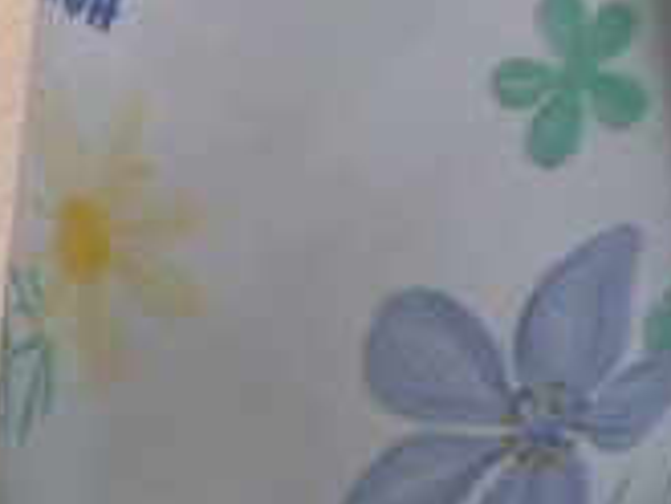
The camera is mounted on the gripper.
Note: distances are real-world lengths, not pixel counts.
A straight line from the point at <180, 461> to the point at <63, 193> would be 20 millimetres long.
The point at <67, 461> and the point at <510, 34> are 43 millimetres apart.
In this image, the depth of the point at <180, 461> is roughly 59 millimetres.
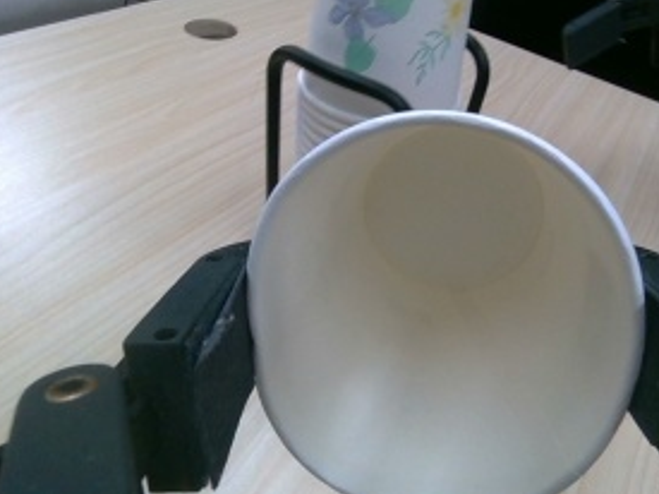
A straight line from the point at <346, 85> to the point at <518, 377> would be 126 millimetres long.
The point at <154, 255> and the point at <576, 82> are 476 millimetres apart.
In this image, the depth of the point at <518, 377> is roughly 97 millimetres.
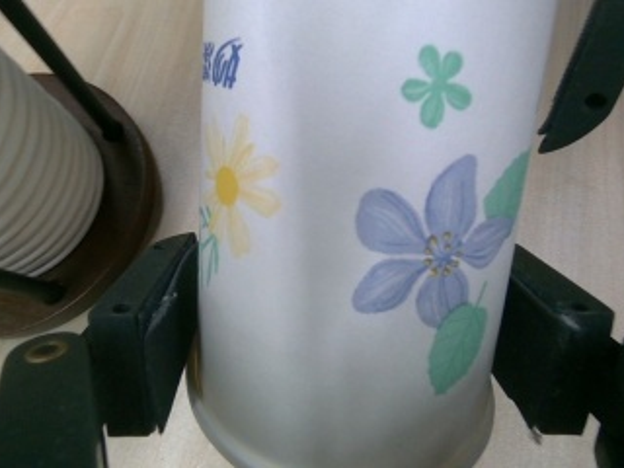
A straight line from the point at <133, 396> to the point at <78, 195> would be 98 millimetres long.
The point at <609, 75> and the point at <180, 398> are 144 millimetres apart.
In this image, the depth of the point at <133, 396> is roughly 65 millimetres.
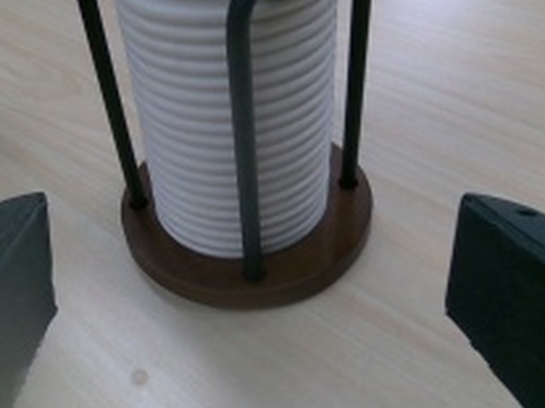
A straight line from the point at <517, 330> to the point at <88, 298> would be 174 millimetres long.
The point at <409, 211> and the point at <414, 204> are 6 millimetres apart.
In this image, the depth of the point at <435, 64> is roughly 340 millimetres.
